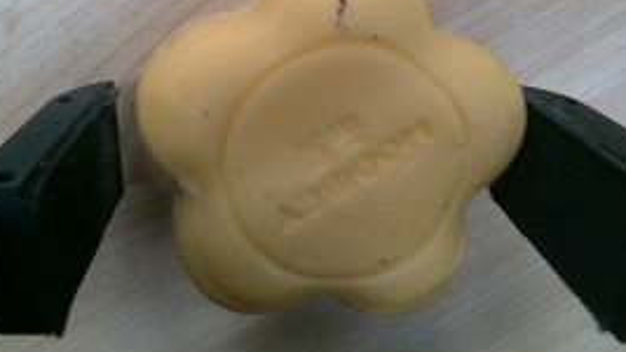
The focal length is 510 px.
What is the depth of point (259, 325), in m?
0.119
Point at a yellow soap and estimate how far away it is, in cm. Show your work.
Location: (334, 116)
Opposite edges: (179, 241), (491, 54)
Size in the image = √((491 - 179)² + (241 - 54)²) = 364 px
True size ≈ 5.2 cm
Depth = focal length · true size / size in the image = 510 · 5.2 / 364 = 7.3 cm
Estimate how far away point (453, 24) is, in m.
0.109
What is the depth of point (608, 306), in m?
0.069
